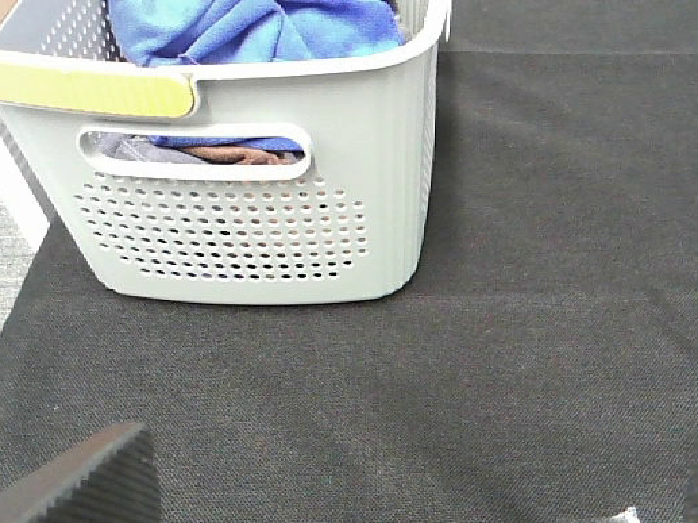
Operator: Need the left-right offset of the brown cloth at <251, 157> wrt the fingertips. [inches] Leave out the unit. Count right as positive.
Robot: -3.6
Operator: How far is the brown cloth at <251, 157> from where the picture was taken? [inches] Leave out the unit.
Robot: 14.6
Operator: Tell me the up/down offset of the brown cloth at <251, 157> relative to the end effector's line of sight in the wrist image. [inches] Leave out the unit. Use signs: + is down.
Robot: -0.5
